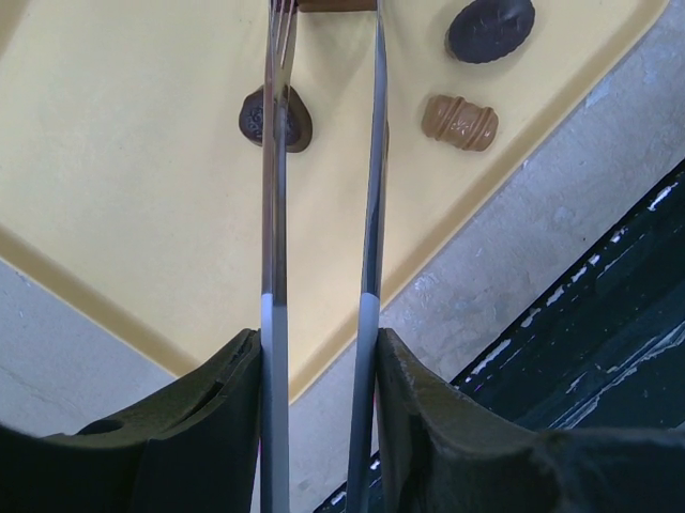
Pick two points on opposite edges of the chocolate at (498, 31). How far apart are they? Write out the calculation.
Actual size ≈ 3.4 cm
Endpoints: (447, 31), (530, 31)
Size in pixels = 530 − 447 = 83 px
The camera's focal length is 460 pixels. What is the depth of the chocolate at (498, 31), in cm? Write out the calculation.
Distance from the camera = focal length × actual size ÷ size in pixels = 460 × 3.4 ÷ 83 = 18.8 cm
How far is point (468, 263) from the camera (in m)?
0.239
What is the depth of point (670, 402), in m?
0.253
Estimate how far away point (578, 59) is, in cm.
20.3
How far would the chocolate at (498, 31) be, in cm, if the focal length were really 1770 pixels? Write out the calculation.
Distance from the camera = focal length × actual size ÷ size in pixels = 1770 × 3.4 ÷ 83 = 72.5 cm
